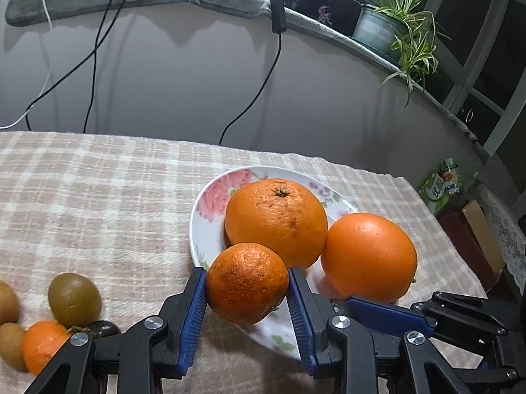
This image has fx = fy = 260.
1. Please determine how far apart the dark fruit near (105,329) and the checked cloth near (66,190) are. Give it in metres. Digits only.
0.133
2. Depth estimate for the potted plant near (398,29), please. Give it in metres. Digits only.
0.375
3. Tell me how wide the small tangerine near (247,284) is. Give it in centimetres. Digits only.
3.5
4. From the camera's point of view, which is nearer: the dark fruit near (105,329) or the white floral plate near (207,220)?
dark fruit
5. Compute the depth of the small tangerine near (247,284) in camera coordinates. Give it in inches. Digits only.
3.9
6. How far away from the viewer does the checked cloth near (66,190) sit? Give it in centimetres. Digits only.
17.7
